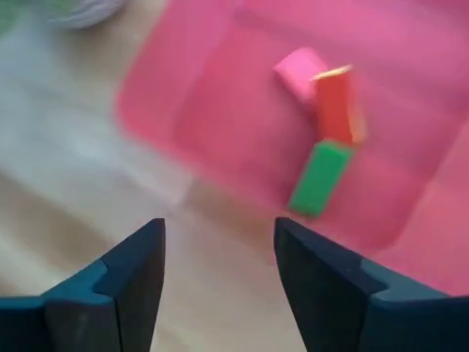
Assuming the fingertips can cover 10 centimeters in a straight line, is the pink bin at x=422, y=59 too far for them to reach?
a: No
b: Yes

b: Yes

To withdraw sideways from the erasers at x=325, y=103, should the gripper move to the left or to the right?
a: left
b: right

a: left

